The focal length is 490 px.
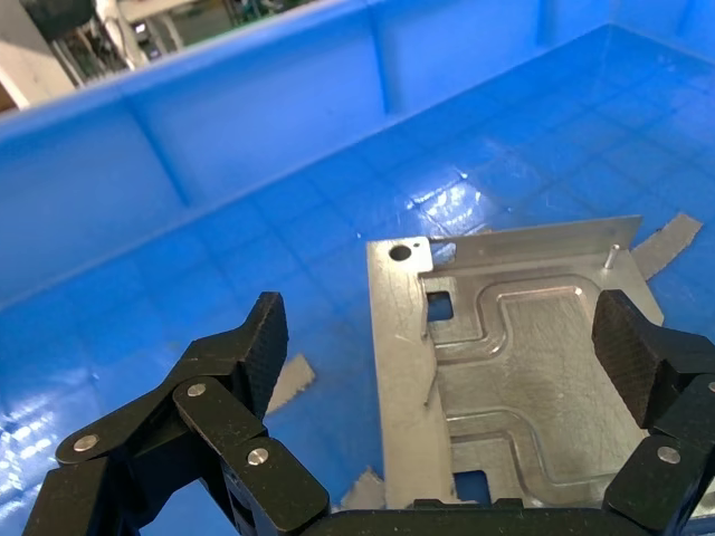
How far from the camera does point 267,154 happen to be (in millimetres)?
358

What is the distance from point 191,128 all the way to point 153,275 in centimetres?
9.8

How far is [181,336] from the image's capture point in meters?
0.297

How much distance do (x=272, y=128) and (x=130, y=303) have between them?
5.84 inches

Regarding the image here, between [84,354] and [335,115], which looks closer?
[84,354]

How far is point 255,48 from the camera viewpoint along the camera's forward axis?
30.5 centimetres

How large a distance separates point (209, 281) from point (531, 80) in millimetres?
311

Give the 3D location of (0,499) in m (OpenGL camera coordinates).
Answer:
(-0.171, -0.112, -0.249)

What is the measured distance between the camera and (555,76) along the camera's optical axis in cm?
40.9

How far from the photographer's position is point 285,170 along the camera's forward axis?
374mm

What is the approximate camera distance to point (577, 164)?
336mm

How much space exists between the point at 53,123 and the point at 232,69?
102 mm

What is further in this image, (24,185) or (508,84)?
(508,84)

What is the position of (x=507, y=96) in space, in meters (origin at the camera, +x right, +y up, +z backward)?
(0.127, 0.145, -0.400)

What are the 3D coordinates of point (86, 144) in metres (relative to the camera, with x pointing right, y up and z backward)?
(-0.154, 0.071, -0.294)

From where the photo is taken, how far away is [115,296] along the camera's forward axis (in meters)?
0.326

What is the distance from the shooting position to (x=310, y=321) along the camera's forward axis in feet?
0.950

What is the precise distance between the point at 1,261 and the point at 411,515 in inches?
12.98

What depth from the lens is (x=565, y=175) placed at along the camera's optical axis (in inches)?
13.02

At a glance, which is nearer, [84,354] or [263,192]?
[84,354]
